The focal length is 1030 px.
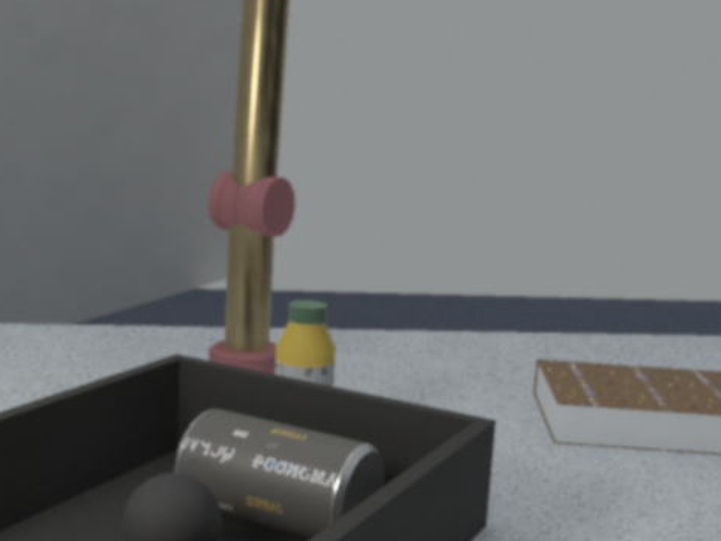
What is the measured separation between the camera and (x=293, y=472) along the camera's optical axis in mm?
620

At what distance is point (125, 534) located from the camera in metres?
0.578

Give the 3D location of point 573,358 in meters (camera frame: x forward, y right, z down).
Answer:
(1.148, 0.239, 0.099)

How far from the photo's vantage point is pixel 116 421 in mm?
719

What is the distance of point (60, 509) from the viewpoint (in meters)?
0.670

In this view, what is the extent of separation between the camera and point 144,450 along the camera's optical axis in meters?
0.752

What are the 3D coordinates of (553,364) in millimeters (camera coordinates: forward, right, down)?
(979, 185, 90)

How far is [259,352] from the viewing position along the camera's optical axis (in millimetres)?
962

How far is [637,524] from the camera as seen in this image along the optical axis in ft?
2.311

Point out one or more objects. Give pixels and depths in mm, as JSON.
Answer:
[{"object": "ball", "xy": [173, 517], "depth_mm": 568}, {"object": "book", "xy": [667, 410], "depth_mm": 853}]

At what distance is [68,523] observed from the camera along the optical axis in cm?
65.0
